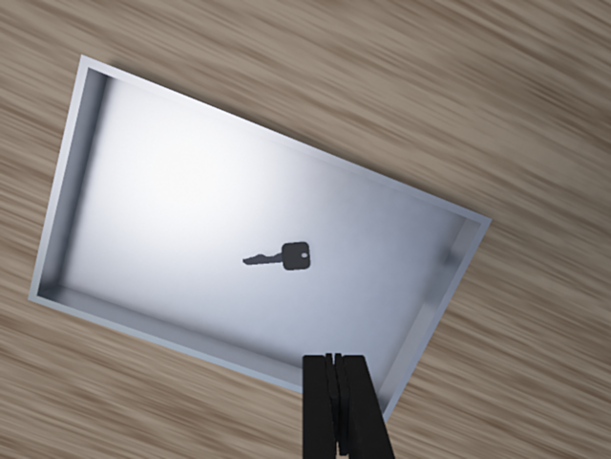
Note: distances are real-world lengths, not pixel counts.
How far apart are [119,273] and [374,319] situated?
0.19 metres

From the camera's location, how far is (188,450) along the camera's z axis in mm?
290

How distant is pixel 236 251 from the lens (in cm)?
24.7

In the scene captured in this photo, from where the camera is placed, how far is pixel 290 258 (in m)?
0.24

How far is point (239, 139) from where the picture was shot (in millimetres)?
229

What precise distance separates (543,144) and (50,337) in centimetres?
38.9

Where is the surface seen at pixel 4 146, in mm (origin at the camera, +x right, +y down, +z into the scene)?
(-207, -57, 235)

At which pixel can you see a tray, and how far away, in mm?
(225, 201), 239 mm

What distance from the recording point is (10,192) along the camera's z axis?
0.24m

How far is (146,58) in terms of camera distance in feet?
0.73

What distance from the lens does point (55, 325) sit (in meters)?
0.27

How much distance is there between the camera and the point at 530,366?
269mm

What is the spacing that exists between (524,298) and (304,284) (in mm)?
166

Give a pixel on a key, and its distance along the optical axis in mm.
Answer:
(285,257), 245 mm

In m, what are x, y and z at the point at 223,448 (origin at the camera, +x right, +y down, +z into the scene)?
(-0.069, 0.185, 0.289)

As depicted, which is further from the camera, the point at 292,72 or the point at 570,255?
the point at 570,255

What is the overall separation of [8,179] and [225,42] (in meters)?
0.18

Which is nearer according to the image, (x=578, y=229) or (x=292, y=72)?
(x=292, y=72)
